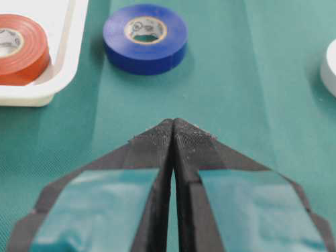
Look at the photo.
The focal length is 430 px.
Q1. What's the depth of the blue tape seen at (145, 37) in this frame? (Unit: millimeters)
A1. 392

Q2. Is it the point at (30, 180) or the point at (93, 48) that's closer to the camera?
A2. point at (30, 180)

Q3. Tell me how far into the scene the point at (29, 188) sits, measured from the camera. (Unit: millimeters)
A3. 287

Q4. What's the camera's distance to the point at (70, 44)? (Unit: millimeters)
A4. 320

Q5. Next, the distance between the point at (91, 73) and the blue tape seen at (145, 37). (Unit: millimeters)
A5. 66

